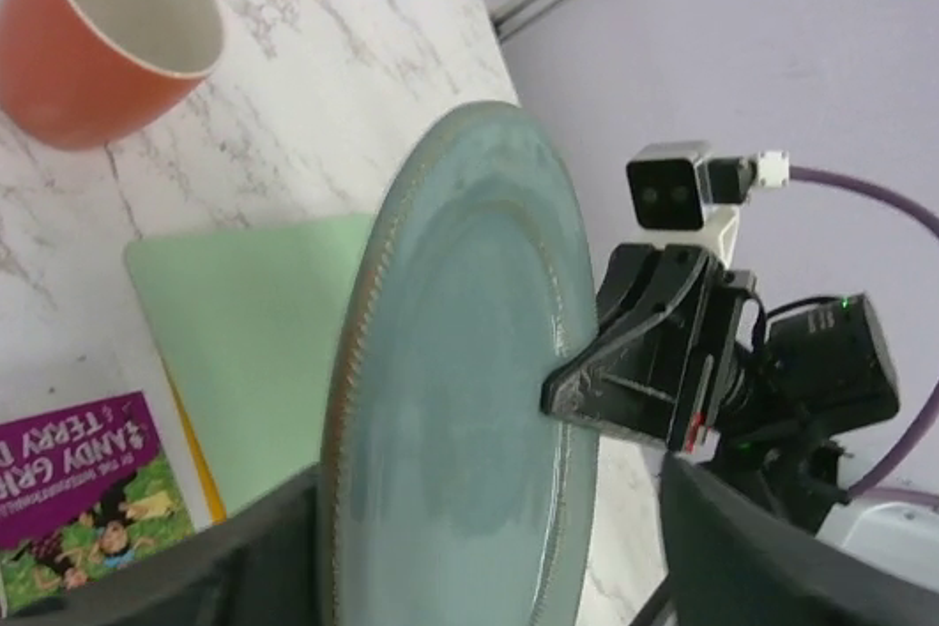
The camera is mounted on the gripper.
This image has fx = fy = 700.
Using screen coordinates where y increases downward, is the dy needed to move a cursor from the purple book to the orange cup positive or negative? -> Negative
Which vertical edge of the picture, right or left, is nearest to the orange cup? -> Left
